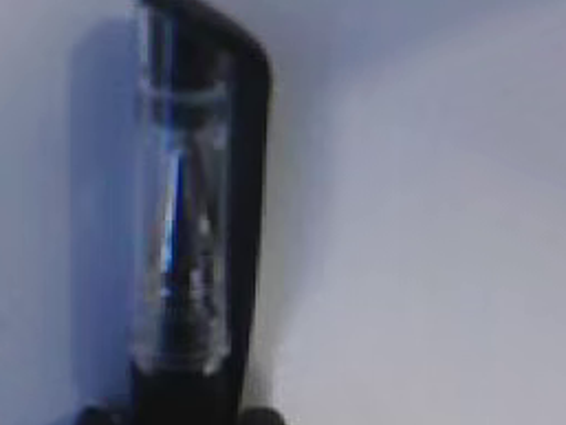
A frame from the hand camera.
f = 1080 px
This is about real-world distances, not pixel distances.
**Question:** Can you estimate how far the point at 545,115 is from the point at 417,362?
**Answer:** approx. 3 centimeters

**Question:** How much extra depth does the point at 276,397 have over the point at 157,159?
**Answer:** approx. 2 centimeters

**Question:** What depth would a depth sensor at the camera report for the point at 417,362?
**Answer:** approx. 12 centimeters

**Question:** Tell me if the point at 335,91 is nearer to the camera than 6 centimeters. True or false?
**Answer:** false

